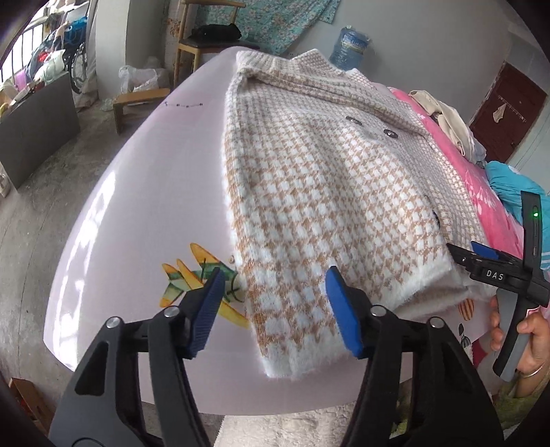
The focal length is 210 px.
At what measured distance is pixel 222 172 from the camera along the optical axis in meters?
0.176

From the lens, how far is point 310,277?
0.443 feet

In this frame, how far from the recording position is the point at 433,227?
0.155 m

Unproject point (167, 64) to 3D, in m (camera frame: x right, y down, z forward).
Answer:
(-0.835, -1.190, 1.134)

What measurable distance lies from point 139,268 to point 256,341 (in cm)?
9.0

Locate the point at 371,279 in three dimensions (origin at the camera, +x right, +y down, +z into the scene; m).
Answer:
(0.073, 0.046, 0.146)

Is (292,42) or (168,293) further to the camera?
(292,42)

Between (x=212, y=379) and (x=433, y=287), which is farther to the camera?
(x=433, y=287)

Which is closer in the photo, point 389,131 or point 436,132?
point 389,131

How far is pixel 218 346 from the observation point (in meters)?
0.107

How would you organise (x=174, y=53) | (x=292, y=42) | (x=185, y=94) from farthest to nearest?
(x=292, y=42) → (x=174, y=53) → (x=185, y=94)

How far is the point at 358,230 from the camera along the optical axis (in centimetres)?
16.5

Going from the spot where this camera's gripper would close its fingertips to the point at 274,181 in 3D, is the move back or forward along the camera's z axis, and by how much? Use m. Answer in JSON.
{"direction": "forward", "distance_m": 0.038}

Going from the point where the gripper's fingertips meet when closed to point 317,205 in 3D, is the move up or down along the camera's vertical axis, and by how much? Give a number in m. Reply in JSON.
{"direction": "up", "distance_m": 0.046}

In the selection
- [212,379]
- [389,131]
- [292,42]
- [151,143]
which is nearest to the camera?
[212,379]

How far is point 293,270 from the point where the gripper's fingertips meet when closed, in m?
0.013

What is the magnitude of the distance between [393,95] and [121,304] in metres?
0.832

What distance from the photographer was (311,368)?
0.110m

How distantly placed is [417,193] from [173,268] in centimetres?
22.2

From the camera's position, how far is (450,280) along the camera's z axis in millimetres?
154

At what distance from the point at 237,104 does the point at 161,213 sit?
160mm

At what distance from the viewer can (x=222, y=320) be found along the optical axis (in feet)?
0.382

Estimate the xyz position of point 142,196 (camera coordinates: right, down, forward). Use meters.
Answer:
(-0.106, -0.018, 0.143)

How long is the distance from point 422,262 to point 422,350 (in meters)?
0.125

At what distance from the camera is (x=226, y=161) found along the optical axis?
17.0 cm

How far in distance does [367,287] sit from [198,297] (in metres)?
0.120

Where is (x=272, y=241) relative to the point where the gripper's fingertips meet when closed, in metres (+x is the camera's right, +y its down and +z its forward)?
(-0.003, -0.020, 0.014)
